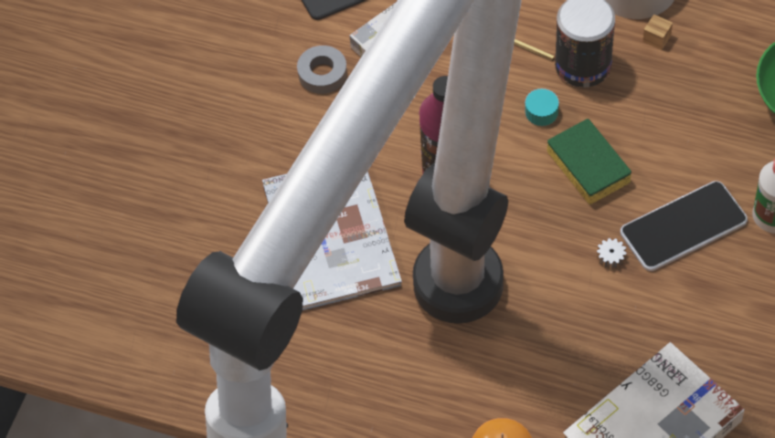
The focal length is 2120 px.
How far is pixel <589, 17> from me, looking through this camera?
It's roughly 2.70 m from the lens.
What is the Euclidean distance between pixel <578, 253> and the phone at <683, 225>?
I'd say 0.14 m.
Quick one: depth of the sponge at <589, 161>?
It's roughly 2.68 m from the lens.
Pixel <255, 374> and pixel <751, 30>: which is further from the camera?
Pixel <751, 30> lies farther out.
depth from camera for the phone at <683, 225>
Roughly 2.65 m.
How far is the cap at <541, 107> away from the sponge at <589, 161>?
It's about 0.10 m.
